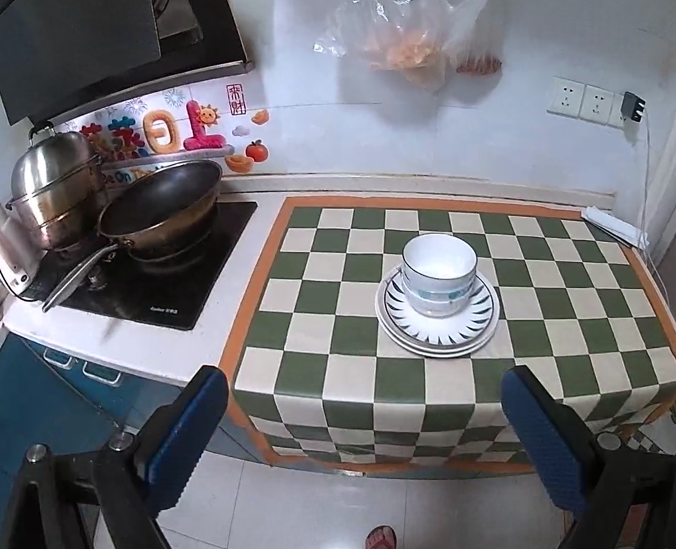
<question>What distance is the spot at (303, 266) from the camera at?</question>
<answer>692 millimetres.</answer>
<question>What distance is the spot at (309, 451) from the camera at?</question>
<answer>652 millimetres.</answer>
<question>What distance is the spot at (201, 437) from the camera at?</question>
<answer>94 millimetres.</answer>
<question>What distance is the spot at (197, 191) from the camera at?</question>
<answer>754 millimetres.</answer>
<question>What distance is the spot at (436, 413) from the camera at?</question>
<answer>472 millimetres.</answer>
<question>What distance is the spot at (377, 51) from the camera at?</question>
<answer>520 millimetres.</answer>
